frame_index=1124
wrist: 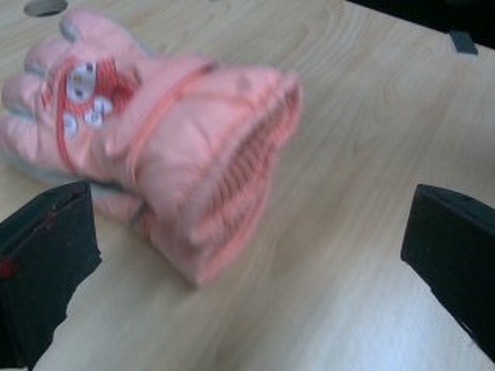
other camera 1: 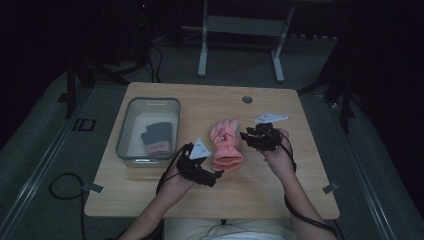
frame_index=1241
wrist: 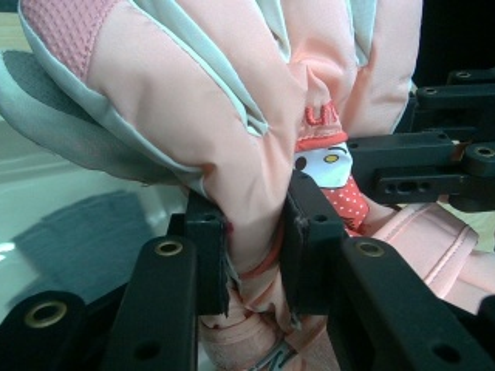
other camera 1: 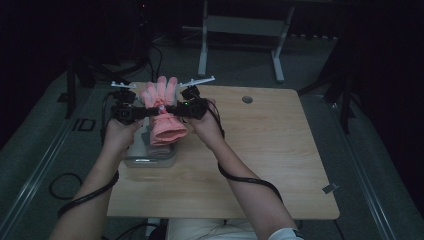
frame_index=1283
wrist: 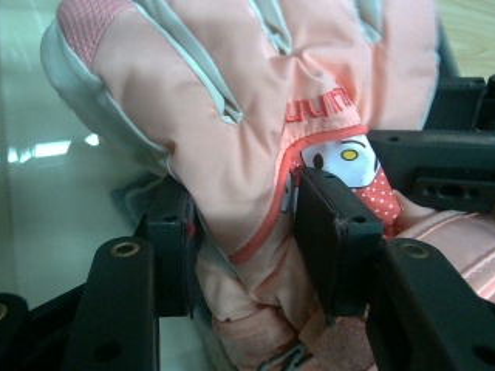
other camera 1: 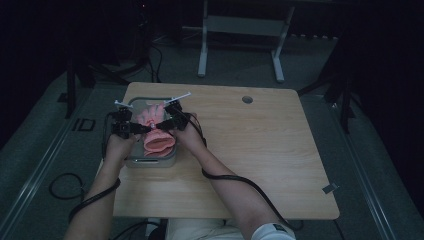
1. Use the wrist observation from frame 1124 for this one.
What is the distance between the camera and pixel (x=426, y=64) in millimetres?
368 millimeters
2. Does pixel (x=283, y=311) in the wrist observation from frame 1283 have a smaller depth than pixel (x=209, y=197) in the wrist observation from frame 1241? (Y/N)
N
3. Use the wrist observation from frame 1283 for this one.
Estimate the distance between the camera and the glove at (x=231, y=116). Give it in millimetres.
88 millimeters
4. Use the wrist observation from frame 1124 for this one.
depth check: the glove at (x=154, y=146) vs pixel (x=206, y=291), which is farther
pixel (x=206, y=291)
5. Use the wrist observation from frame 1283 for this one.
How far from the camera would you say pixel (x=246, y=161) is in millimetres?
87 millimeters
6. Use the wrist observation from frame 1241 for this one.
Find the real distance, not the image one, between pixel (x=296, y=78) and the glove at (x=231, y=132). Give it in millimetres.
25 millimeters
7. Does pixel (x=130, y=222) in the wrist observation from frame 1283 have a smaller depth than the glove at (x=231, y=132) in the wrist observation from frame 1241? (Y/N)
N
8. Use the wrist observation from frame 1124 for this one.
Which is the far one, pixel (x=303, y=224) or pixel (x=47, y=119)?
pixel (x=303, y=224)
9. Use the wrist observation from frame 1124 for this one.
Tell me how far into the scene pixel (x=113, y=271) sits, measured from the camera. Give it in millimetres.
198 millimeters
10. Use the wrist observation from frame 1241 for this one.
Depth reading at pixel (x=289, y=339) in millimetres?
94 millimeters
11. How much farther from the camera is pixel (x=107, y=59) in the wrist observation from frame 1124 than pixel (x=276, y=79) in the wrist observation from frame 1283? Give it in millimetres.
86 millimeters
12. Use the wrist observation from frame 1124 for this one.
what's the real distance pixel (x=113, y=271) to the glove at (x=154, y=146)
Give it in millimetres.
96 millimeters
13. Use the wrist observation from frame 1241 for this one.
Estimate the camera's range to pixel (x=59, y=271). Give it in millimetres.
243 millimeters
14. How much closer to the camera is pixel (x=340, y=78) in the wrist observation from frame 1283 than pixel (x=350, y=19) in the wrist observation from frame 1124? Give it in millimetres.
303 millimeters
